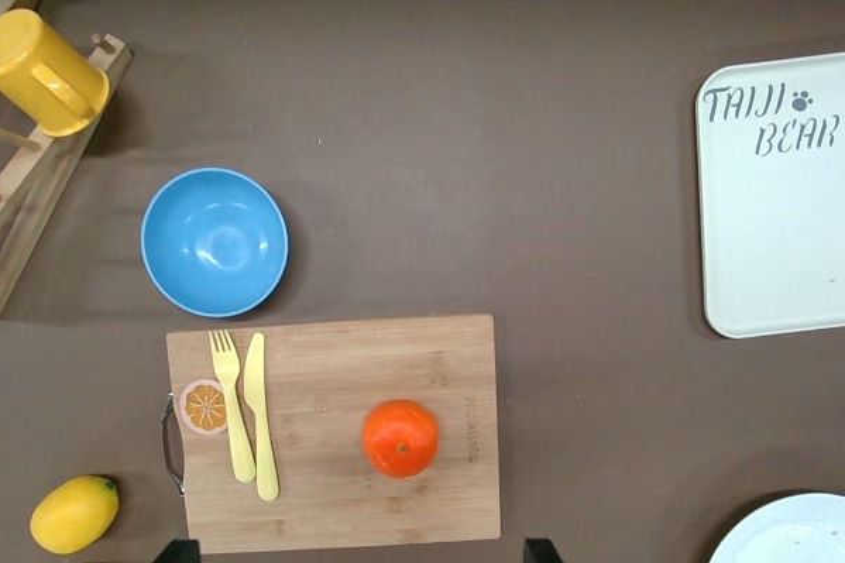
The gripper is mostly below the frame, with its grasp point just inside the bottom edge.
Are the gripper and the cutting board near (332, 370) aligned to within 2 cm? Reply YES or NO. NO
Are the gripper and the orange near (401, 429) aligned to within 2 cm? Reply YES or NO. NO
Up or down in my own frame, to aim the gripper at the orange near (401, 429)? down
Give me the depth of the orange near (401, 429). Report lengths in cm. 50.4 cm
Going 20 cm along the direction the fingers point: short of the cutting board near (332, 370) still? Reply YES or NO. YES
